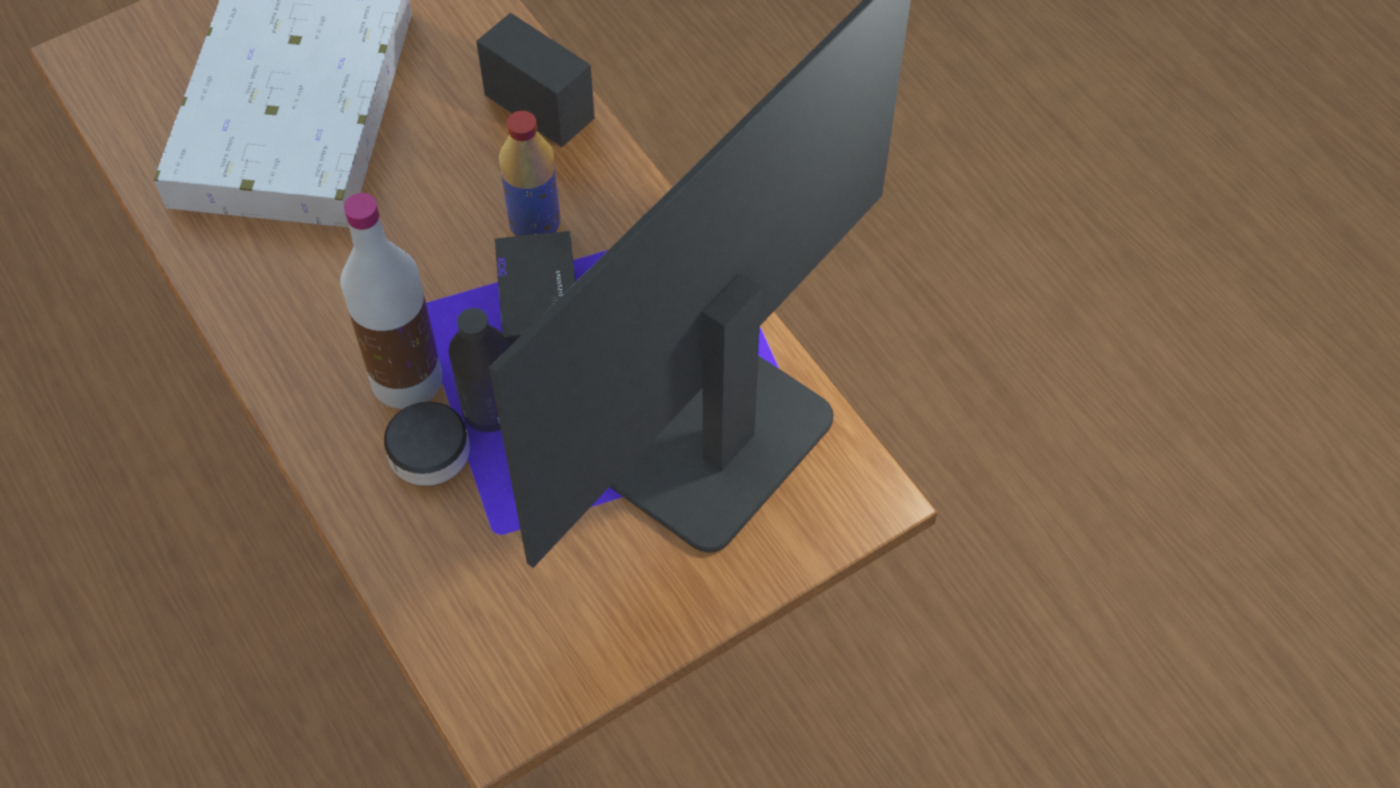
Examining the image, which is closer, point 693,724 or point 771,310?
point 771,310

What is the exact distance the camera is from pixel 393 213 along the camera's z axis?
1.984 m

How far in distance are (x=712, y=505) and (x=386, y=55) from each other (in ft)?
2.251

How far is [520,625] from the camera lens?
172.2cm

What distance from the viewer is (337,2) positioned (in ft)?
6.821

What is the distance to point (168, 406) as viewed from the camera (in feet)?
8.767

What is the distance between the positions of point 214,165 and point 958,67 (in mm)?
1490

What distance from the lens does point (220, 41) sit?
2047 millimetres

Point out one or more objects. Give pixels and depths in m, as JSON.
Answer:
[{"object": "bottle", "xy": [388, 311], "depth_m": 1.696}]

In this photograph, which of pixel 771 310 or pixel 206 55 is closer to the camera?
pixel 771 310

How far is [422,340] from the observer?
1.770 m

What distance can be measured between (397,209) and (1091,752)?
1.188m

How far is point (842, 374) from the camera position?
2.702m

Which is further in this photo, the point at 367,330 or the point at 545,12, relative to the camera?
the point at 545,12

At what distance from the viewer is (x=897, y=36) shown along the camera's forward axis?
62.76 inches

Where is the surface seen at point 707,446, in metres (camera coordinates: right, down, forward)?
(0.008, 0.053, 1.778)

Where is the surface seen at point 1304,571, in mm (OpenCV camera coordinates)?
(871, 256, 2529)

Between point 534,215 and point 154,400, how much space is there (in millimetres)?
1032
